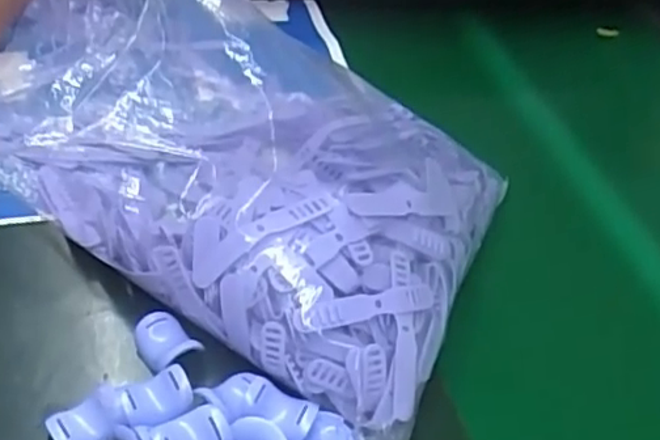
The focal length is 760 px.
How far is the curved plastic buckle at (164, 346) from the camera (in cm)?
43.7
